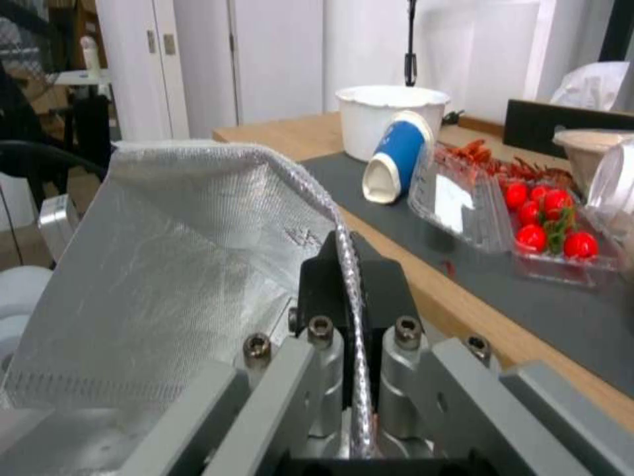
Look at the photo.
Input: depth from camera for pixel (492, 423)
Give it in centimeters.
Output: About 6.2 centimeters
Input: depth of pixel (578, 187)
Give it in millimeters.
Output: About 485 millimeters
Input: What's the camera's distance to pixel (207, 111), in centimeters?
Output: About 112.6 centimeters
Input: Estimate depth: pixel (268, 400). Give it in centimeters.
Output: About 7.0 centimeters
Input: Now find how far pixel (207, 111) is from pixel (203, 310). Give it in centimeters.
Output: About 103.9 centimeters
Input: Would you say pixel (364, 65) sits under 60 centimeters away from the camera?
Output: No
